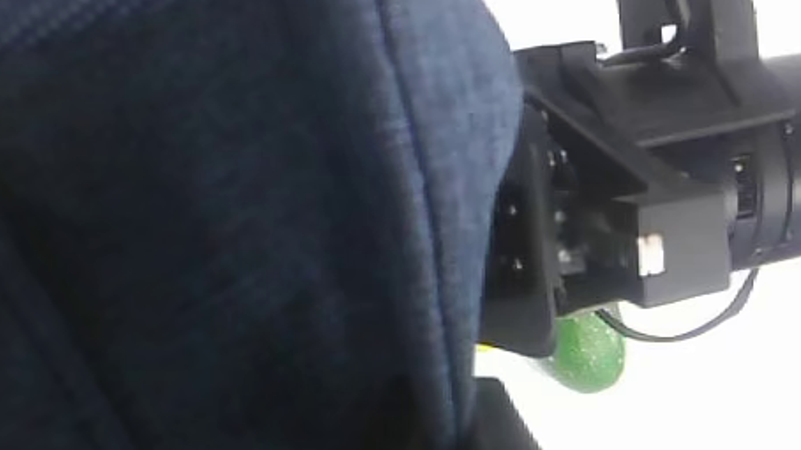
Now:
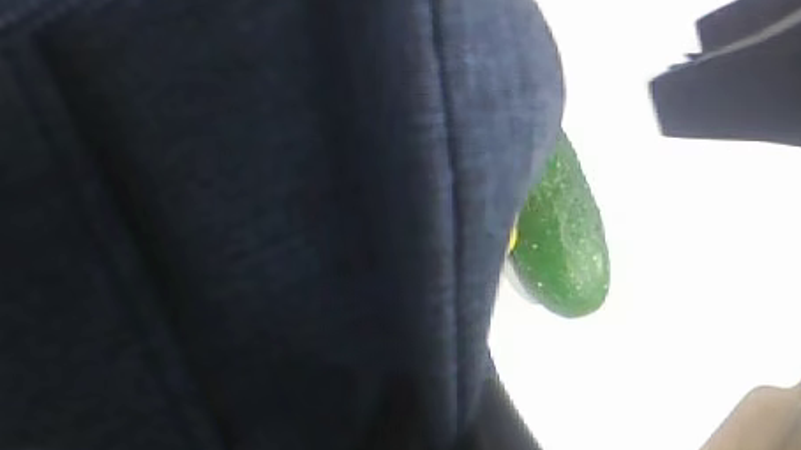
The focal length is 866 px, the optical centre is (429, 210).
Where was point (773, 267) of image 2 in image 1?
out of view
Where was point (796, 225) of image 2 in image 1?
out of view
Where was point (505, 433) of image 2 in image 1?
on the gripper
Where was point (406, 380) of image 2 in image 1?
on the gripper
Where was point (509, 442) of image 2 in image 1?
on the gripper
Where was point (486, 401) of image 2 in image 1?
on the gripper
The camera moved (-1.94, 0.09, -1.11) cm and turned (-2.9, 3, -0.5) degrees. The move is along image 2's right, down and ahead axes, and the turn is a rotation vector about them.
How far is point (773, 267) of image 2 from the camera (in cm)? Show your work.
In image 1: out of view, so can't triangulate
Depth ≈ 51.4 cm
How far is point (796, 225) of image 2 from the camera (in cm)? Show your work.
In image 1: out of view, so can't triangulate
Depth ≈ 53.7 cm
